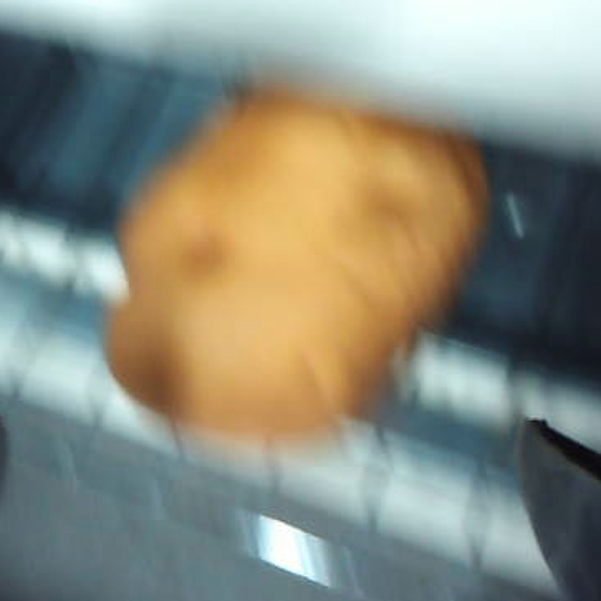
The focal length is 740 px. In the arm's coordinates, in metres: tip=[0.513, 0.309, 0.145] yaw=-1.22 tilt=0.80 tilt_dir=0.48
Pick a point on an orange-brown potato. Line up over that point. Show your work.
Orange-brown potato: pixel (292, 249)
Going straight down, the gripper lands at: (274, 436)
Offset right in the image ≈ 0.005 m
Offset up in the image ≈ 0.026 m
Image right, in the arm's axes = (cos(yaw), sin(yaw)) = (cos(-1.22), sin(-1.22)) = (0.344, -0.939)
Image up, in the arm's axes = (-sin(yaw), cos(yaw)) = (0.939, 0.344)
Move = offset right · image right + offset up · image up = 0.005 · (0.344, -0.939) + 0.026 · (0.939, 0.344) = (0.026, 0.004) m
Target = tip + move = (0.513, 0.309) + (0.026, 0.004) = (0.539, 0.313) m
Distance to move = √(0.026² + 0.004²) = 0.026 m
Already lined up (within 0.02 m)? 0.026 ≥ 0.02, so no
